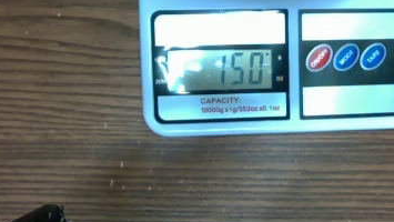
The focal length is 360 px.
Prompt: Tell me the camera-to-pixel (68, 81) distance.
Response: 8.0 in

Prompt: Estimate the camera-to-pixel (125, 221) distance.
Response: 7.9 in

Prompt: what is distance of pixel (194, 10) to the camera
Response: 7.0 in

